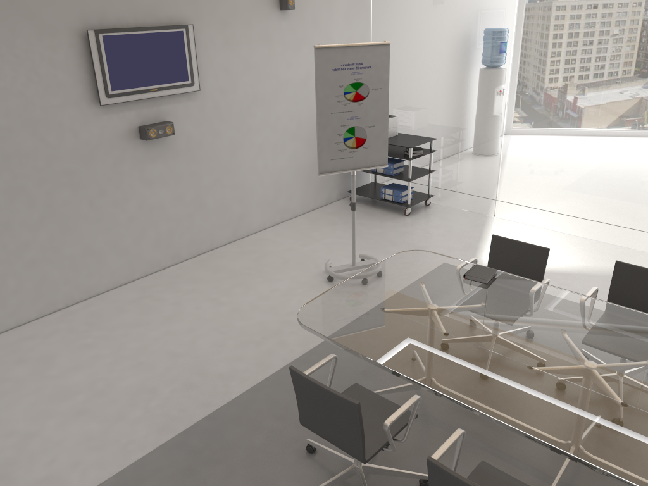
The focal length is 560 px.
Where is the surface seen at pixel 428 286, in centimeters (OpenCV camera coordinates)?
(66, 28, 355)

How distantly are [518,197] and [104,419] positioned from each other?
4.88 metres

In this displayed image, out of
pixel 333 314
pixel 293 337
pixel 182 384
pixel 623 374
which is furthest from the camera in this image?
pixel 293 337

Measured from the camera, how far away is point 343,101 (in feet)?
15.3

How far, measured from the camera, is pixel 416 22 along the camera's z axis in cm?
658

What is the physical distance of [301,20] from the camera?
6.14 meters

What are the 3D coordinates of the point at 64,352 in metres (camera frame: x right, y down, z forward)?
(-1.97, 0.83, 4.27)

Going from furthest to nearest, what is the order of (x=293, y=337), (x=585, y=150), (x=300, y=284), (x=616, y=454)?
(x=585, y=150) > (x=300, y=284) > (x=293, y=337) > (x=616, y=454)

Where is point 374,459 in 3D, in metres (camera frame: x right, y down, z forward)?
(0.29, 1.23, 3.19)

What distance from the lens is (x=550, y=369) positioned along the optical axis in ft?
8.98

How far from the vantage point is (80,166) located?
15.4ft

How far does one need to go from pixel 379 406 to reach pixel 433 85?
473 centimetres

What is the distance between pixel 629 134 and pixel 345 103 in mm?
2881

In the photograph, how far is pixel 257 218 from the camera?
21.0 ft

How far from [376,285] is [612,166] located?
3429mm

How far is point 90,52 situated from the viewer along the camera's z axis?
4.49 metres

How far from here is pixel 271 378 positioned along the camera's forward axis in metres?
3.91

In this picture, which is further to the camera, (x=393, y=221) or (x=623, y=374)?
(x=393, y=221)

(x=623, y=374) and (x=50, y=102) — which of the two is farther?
(x=50, y=102)

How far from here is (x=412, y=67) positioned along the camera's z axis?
680 cm

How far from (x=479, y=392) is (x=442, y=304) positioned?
2.71 ft

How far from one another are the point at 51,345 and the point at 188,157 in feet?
6.98

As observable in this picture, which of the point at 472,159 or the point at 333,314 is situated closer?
the point at 333,314
